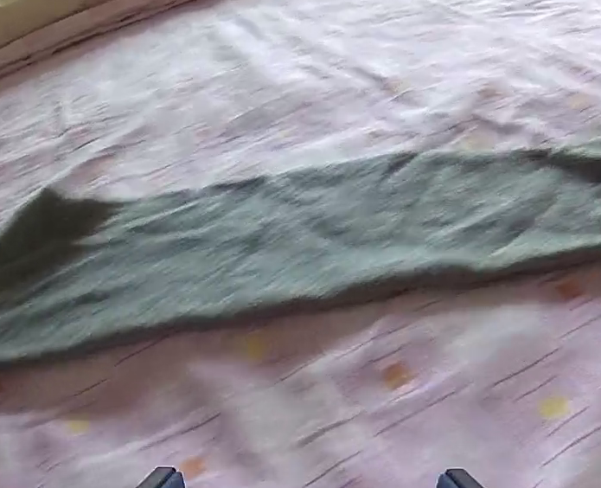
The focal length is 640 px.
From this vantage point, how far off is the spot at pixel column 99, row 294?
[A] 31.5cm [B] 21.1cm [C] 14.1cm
A
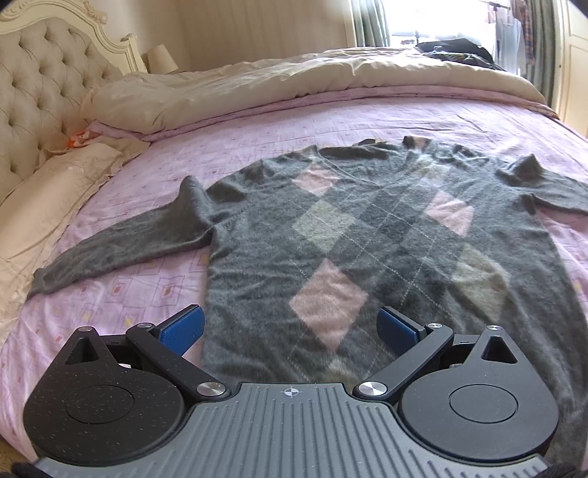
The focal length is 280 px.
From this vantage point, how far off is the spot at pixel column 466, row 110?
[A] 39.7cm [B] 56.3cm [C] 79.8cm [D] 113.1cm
B
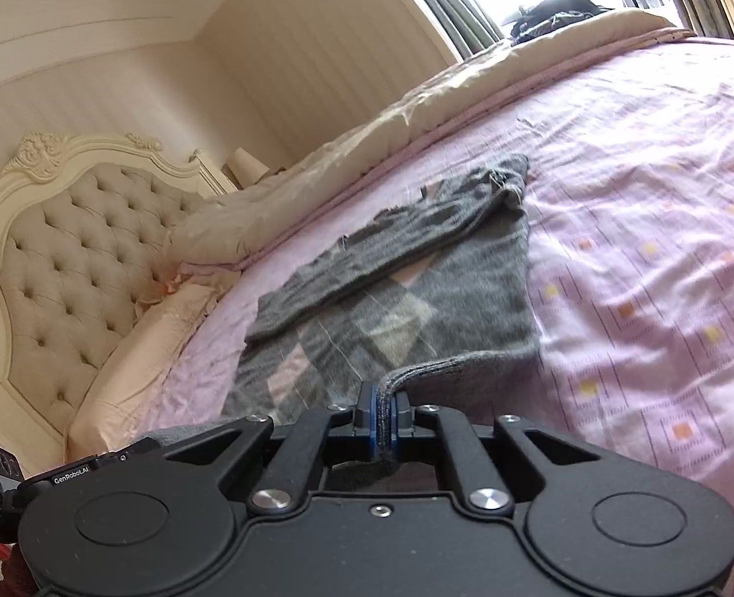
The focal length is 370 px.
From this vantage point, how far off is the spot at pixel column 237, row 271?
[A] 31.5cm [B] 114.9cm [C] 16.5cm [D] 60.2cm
B
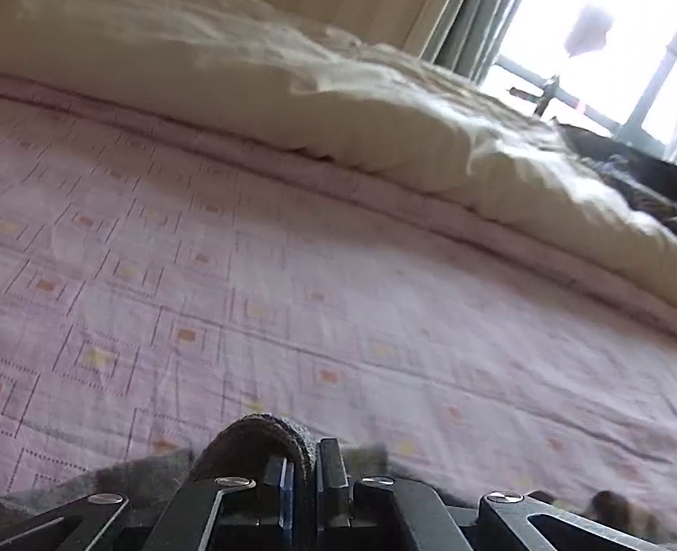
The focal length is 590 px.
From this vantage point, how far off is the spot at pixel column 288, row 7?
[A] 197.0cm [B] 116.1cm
A
